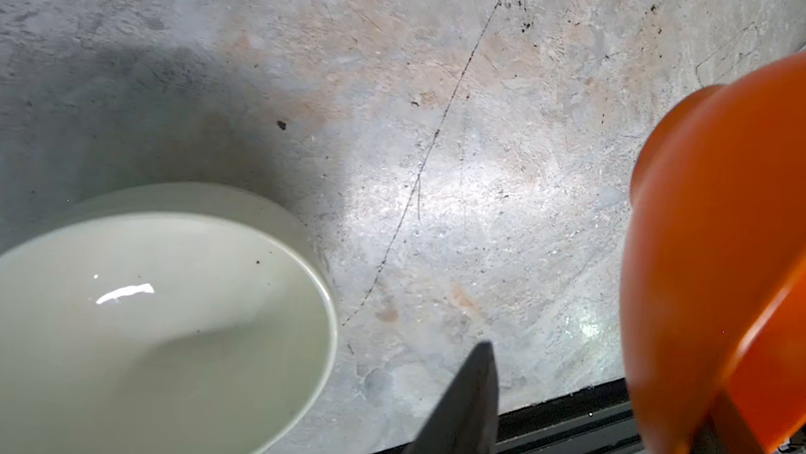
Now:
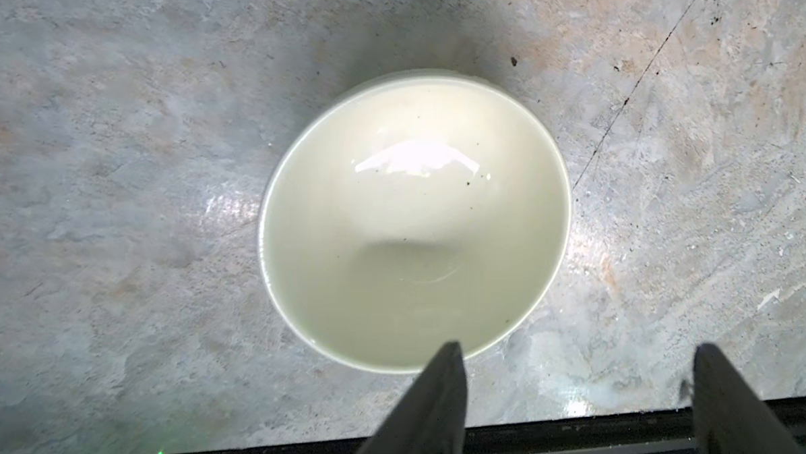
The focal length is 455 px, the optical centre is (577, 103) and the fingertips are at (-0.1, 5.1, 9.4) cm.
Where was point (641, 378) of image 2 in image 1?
[525, 377]
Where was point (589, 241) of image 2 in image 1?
[431, 275]
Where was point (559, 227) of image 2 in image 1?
[323, 305]
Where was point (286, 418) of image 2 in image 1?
out of view
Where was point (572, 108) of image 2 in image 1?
[371, 156]
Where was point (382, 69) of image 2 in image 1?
[115, 170]
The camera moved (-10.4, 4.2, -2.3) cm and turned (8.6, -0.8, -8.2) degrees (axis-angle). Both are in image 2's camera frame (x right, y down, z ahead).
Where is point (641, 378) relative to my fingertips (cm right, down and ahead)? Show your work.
Same point in image 1: (525, 377)
Lens distortion: small
Corrected for the turn = (525, 377) rotated by (-8.6, 0.8, 8.2) degrees = (478, 468)
Shift in x = 478 - 641 = -163 px
Pixels from centre = 478 - 577 = -99 px
Depth = (focal length * move right - pixels from centre * move ahead) / shift = (455 * (-10.4) - (-99) * (-2.3)) / (-163) = (-4732 - 227.7) / (-163) = -4959.7 / (-163) = 30.4 cm
Right of the camera: about 4.3 cm
Down from the camera: about 17.1 cm
From the fingertips = (right, down, depth) - fingertips = (4.3, 17.1, 30.4) - (-0.1, 5.1, 9.4) = (4.4, 12.0, 21.0) cm
Between the fingers? no
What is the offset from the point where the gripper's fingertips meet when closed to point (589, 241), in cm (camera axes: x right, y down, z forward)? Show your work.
Same point in image 1: (431, 275)
Lens distortion: small
Corrected for the turn = (431, 275) rotated by (-8.6, 0.8, 8.2) degrees = (399, 333)
Shift in x = 399 - 589 = -190 px
Pixels from centre = 399 - 577 = -178 px
Depth = (focal length * move right - pixels from centre * move ahead) / shift = (455 * (-10.4) - (-178) * (-2.3)) / (-190) = (-4732 - 409.4) / (-190) = -5141.4 / (-190) = 27.1 cm
Right of the camera: about 0.7 cm
Down from the camera: about 7.7 cm
From the fingertips = (right, down, depth) - fingertips = (0.7, 7.7, 27.1) - (-0.1, 5.1, 9.4) = (0.8, 2.6, 17.7) cm
Between the fingers? no
